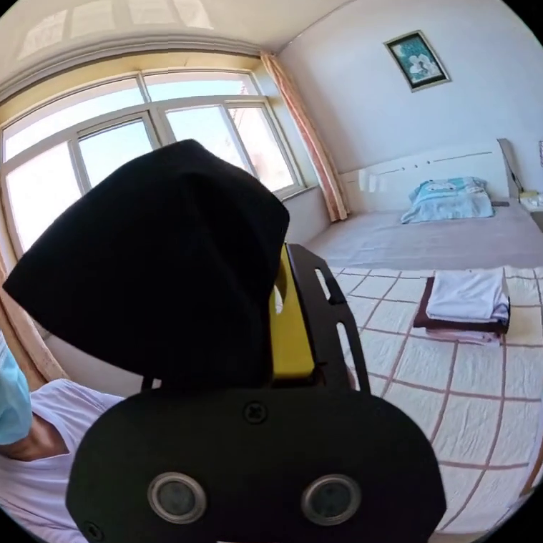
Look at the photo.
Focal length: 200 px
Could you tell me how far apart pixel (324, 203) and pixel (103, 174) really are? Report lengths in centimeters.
222.1 centimeters.
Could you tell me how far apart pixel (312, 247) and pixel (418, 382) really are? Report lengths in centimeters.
150.1 centimeters.
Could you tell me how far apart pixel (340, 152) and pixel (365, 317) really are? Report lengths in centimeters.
207.9 centimeters.
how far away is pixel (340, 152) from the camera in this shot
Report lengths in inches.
80.6 inches.
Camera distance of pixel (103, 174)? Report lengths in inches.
42.4 inches.
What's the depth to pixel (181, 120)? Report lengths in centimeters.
139.7 centimeters.
